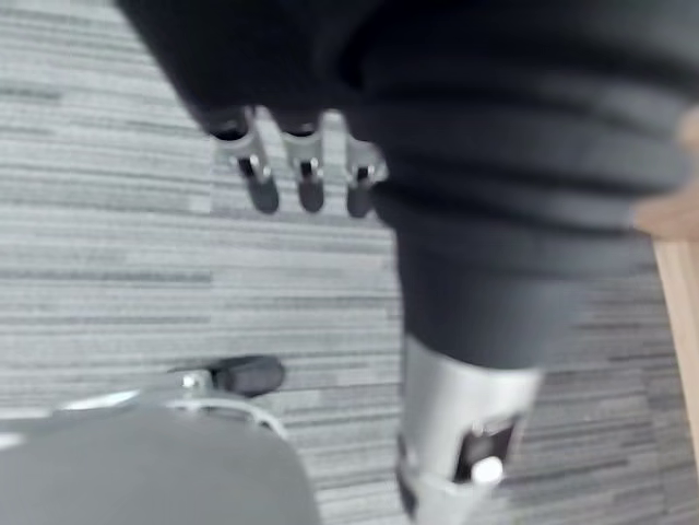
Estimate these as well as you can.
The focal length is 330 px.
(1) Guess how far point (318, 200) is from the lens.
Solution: roughly 8.0in
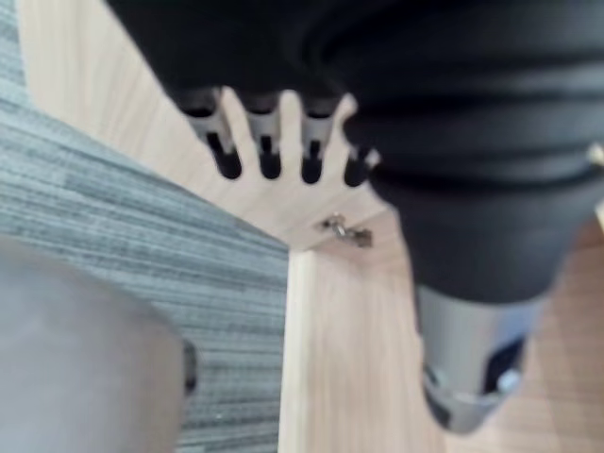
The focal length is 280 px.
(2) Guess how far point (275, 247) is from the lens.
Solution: roughly 22.1in
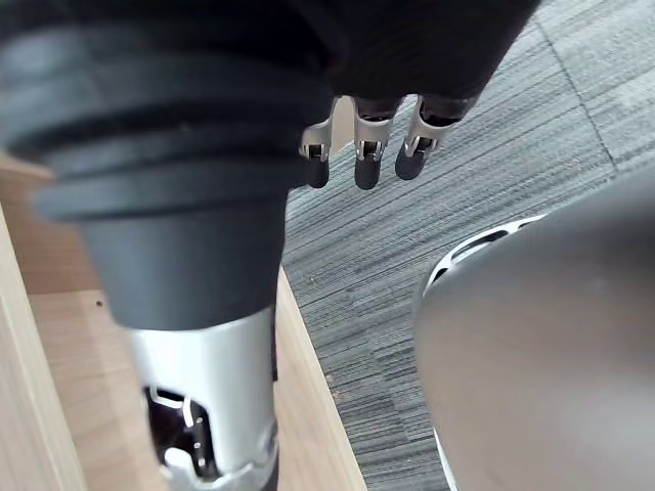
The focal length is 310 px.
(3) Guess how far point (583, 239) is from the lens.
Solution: roughly 5.0in
